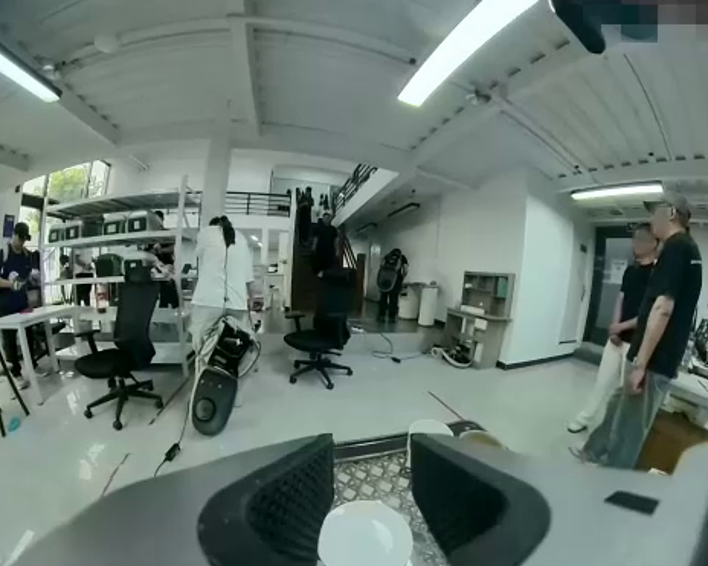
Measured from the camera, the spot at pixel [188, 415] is 1.38 m away.
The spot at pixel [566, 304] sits 3.05 m from the camera.
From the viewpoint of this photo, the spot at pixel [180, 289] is 2.01 m away.
